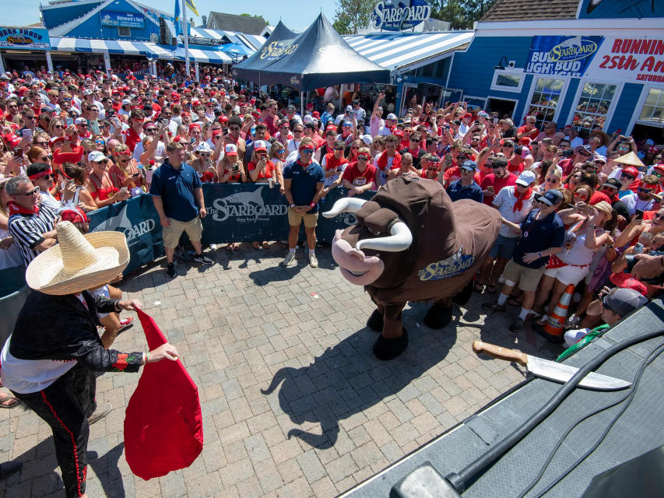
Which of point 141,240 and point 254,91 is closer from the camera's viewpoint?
point 141,240

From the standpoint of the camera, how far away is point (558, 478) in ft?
4.89

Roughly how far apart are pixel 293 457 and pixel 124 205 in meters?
4.18

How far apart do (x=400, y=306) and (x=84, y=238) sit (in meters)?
3.06

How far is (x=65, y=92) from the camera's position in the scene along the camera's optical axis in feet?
43.2

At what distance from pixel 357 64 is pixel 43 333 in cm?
1237

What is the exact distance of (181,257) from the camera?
615cm

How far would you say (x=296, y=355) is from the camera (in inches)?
173

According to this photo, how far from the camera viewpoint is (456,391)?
4.13m

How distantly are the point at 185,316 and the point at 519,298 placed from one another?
4844mm

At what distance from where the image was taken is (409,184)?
3.49 meters

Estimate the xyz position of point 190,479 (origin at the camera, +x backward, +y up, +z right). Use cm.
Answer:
(-301, -190, -117)

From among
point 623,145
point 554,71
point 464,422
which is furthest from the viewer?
point 554,71

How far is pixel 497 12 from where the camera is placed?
15.1 metres

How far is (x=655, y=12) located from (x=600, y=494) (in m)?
14.8

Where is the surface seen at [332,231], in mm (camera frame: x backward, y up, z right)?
(-6958, 326, -10)

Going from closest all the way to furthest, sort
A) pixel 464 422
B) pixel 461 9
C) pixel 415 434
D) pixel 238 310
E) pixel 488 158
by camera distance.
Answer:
pixel 464 422, pixel 415 434, pixel 238 310, pixel 488 158, pixel 461 9

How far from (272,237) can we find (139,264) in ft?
7.35

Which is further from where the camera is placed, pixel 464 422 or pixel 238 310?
pixel 238 310

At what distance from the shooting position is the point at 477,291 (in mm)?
6039

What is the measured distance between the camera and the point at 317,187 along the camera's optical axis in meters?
6.00

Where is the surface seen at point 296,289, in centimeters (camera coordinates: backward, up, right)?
(-566, -61, -54)
